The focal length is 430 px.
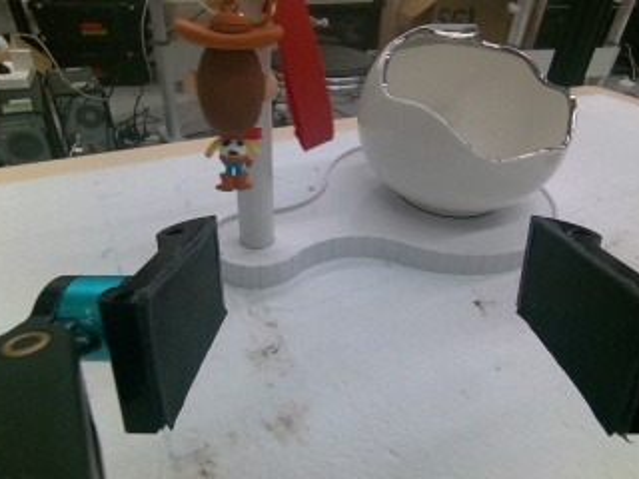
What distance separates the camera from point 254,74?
16.8 cm

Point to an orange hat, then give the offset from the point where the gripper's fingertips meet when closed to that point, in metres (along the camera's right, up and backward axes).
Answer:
(228, 36), offset (-0.047, 0.081, -0.046)

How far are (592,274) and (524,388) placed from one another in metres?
0.136

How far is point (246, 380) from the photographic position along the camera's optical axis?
18.9 centimetres

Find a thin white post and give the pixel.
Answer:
(254, 204)

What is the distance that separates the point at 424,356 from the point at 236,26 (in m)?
0.164

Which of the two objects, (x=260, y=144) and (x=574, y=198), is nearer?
(x=260, y=144)

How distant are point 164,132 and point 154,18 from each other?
0.461 m

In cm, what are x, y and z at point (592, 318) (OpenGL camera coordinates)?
(5.1, -1.5, -7.9)

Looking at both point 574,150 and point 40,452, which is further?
point 574,150

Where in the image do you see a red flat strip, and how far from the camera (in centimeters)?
(302,76), 19.5 centimeters

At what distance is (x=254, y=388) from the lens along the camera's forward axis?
0.186m

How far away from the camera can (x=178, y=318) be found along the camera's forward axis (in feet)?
0.264

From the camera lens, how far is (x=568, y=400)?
189 millimetres

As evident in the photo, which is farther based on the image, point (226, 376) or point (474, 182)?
point (474, 182)

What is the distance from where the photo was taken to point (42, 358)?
0.062m

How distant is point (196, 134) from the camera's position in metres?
1.956

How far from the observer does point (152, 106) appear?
6.903ft

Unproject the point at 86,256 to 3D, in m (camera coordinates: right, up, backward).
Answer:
(-0.135, -0.010, -0.254)

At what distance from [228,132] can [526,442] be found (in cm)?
17.4
